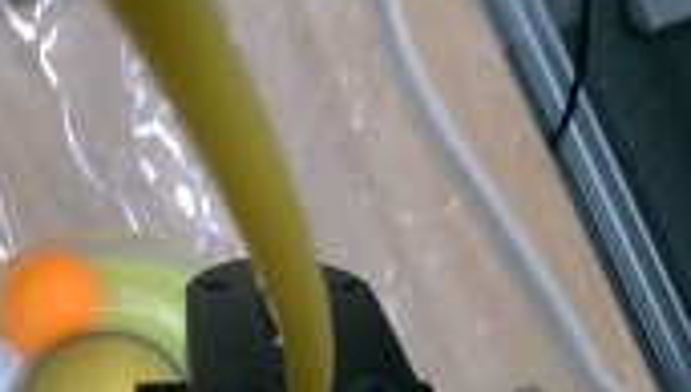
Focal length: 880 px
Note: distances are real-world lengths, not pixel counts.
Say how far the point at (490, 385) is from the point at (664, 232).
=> It comes to 1064 millimeters.
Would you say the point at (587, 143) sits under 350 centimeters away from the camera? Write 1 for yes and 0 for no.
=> 1
